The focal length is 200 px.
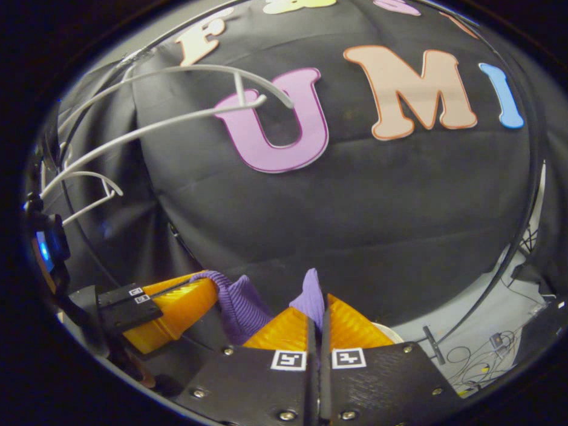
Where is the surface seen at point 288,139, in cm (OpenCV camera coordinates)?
(0.5, -20.6, 45.2)

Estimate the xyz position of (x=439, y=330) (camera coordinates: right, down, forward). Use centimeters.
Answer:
(76.1, 69.6, 57.3)

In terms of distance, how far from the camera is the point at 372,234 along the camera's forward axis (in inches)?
19.55

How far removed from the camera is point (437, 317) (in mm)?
649

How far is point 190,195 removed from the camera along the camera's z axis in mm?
523

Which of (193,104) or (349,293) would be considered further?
(349,293)

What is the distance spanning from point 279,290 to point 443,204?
63.6 cm

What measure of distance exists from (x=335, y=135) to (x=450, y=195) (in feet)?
1.203

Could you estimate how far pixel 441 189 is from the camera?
0.389m

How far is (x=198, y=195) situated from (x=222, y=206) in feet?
0.267

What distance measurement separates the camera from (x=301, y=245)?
0.558 metres

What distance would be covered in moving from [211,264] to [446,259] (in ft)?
2.688

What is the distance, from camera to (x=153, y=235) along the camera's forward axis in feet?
1.691

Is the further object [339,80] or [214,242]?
[214,242]

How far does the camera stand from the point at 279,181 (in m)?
0.492

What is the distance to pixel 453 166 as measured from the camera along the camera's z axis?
351mm

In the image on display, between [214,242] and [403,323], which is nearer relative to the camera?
[214,242]

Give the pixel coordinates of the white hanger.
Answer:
(170, 120)
